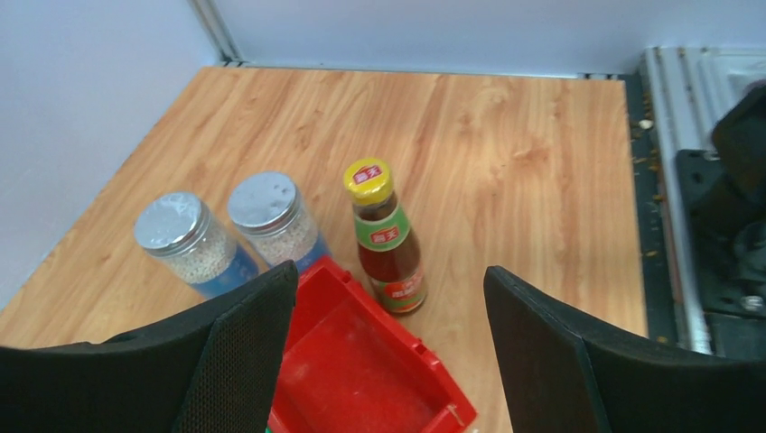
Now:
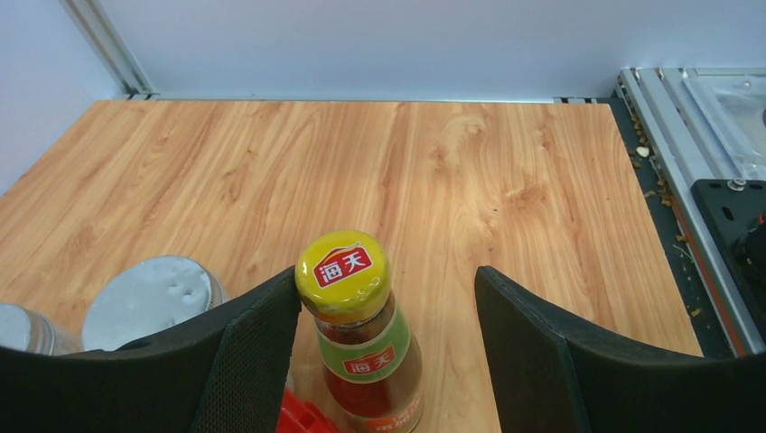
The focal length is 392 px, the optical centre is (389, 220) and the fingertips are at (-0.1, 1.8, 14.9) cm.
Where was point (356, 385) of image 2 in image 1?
[374, 253]
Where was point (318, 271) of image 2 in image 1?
[355, 177]
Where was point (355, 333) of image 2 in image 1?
[375, 214]
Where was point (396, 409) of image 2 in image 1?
[402, 277]
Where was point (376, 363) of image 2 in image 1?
[387, 236]
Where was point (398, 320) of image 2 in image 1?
[401, 210]
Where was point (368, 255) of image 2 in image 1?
[380, 169]
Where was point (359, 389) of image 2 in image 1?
[376, 256]
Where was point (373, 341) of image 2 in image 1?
[385, 220]
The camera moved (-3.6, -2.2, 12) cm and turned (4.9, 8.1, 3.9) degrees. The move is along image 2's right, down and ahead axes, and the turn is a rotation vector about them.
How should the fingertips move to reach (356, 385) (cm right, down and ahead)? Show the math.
Same point in image 1: (374, 253)
Lens distortion: small
With the camera's turn undone = (374, 253) rotated by (-4.9, -8.1, -3.9) degrees = (321, 291)
Disparity in y = 291 − 385 = -94 px
Pixels from centre = 291 − 220 = 71 px
Depth = (focal length × move down − pixels from centre × move ahead) / disparity = (392 × (-2.2) − 71 × 12) / (-94) = (-862.4 − 852) / (-94) = -1714.4 / (-94) = 18.2 cm
Right of the camera = (x − centre x) × depth / focal length = (356 − 389) × 18.2 / 392 = -1.5 cm
Down from the camera = (y − centre y) × depth / focal length = (385 − 220) × 18.2 / 392 = 7.7 cm
From the fingertips = (right, down, depth) − fingertips = (-1.5, 7.7, 18.2) − (-0.1, 1.8, 14.9) = (-1.4, 5.9, 3.3) cm
Would the fingertips close on that exact spot? no
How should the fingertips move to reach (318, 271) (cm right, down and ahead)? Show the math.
Same point in image 1: (355, 177)
Lens distortion: small
With the camera's turn undone = (355, 177) rotated by (-4.9, -8.1, -3.9) degrees = (297, 214)
Disparity in y = 214 − 271 = -57 px
Pixels from centre = 214 − 220 = -6 px
Depth = (focal length × move down − pixels from centre × move ahead) / disparity = (392 × (-2.2) − (-6) × 12) / (-57) = (-862.4 − (-72)) / (-57) = -790.4 / (-57) = 13.9 cm
Right of the camera = (x − centre x) × depth / focal length = (318 − 389) × 13.9 / 392 = -2.5 cm
Down from the camera = (y − centre y) × depth / focal length = (271 − 220) × 13.9 / 392 = 1.8 cm
From the fingertips = (right, down, depth) − fingertips = (-2.5, 1.8, 13.9) − (-0.1, 1.8, 14.9) = (-2.4, 0.0, -1.0) cm
Would the fingertips close on that exact spot? maybe
